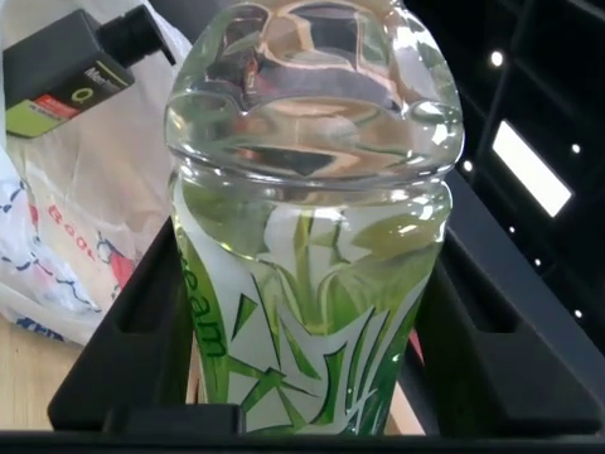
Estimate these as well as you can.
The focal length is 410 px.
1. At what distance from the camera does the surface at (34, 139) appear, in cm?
In this image, the depth of the surface at (34, 139) is roughly 30.7 cm.
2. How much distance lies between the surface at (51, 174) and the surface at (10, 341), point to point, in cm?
The straight-line distance between the surface at (51, 174) and the surface at (10, 341) is 15.9 cm.
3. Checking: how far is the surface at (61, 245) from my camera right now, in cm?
Relative to the camera, the surface at (61, 245) sits at a depth of 27.1 cm.
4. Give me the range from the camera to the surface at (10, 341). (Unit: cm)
The depth of the surface at (10, 341) is 19.2 cm.
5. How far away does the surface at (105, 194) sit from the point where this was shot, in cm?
The camera sees the surface at (105, 194) at a depth of 36.9 cm.
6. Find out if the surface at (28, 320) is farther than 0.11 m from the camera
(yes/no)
Yes.
